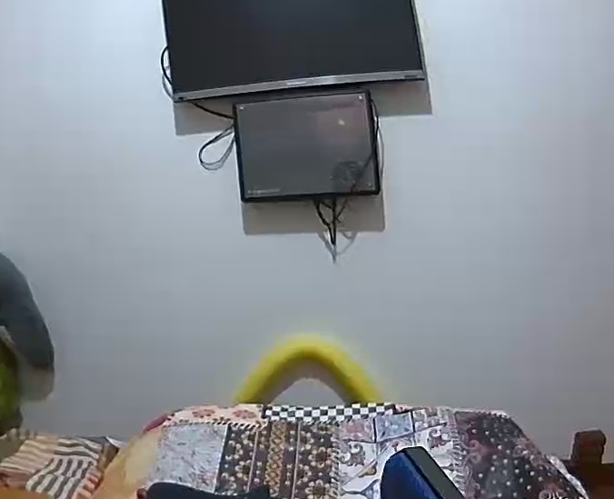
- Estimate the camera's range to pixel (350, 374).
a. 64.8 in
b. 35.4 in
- a
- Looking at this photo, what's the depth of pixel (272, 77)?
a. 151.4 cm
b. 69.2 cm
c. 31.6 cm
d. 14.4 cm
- a
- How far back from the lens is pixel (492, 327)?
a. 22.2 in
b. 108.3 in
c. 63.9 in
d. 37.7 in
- c
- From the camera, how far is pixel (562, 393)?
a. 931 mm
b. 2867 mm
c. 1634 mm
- c
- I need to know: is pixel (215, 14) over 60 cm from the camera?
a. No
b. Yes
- b
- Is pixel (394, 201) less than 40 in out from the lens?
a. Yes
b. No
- b
